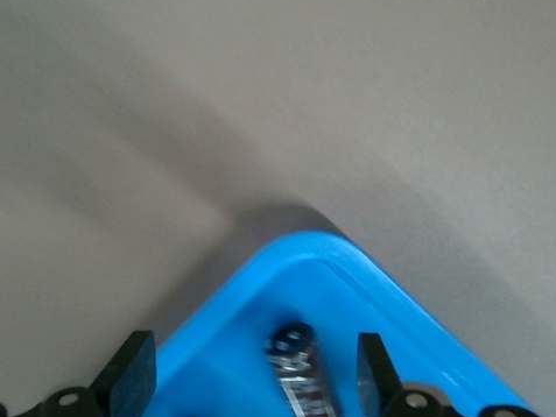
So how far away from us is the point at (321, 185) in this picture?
The depth is 0.248 metres.

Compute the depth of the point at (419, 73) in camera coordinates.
I'd say 0.232 metres.

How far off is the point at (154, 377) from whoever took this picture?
Close to 0.160 metres.

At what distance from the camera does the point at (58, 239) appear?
Roughly 0.250 metres from the viewpoint.

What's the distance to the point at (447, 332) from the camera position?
Around 0.243 metres.

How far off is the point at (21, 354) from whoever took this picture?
I'd say 0.270 metres.

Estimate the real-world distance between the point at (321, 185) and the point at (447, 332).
About 0.104 metres, straight-line.

